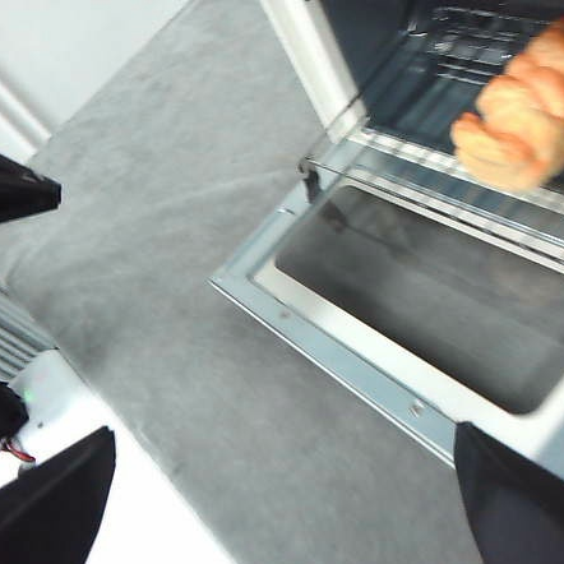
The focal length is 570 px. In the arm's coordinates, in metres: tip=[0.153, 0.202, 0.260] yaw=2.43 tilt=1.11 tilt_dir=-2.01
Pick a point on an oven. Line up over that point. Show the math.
Oven: pixel (457, 299)
Where the gripper would land: below the picture
Error right in the picture ≈ 0.016 m
Error up in the picture ≈ 0.199 m
Picture right, in the arm's axes = (cos(yaw), sin(yaw)) = (cos(2.43), sin(2.43)) = (-0.757, 0.653)
Picture up, in the arm's axes = (-sin(yaw), cos(yaw)) = (-0.653, -0.757)
Move = error right · picture right + error up · picture up = 0.016 · (-0.757, 0.653) + 0.199 · (-0.653, -0.757) = (-0.142, -0.140) m
New position = tip + move = (0.153, 0.202) + (-0.142, -0.140) = (0.011, 0.062) m
Distance to move = √((-0.142)² + (-0.140)²) = 0.199 m
Lined up to begin with (within 0.02 m)? 0.199 ≥ 0.02, so no
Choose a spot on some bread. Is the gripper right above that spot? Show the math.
Bread: pixel (542, 107)
Where the gripper would land: below the picture
Error right in the picture ≈ 0.091 m
Error up in the picture ≈ 0.209 m
Picture right, in the arm's axes = (cos(yaw), sin(yaw)) = (cos(2.43), sin(2.43)) = (-0.757, 0.653)
Picture up, in the arm's axes = (-sin(yaw), cos(yaw)) = (-0.653, -0.757)
Move = error right · picture right + error up · picture up = 0.091 · (-0.757, 0.653) + 0.209 · (-0.653, -0.757) = (-0.205, -0.099) m
New position = tip + move = (0.153, 0.202) + (-0.205, -0.099) = (-0.052, 0.103) m
Distance to move = √((-0.205)² + (-0.099)²) = 0.228 m
Lined up (within 0.02 m)? 0.228 ≥ 0.02, so no
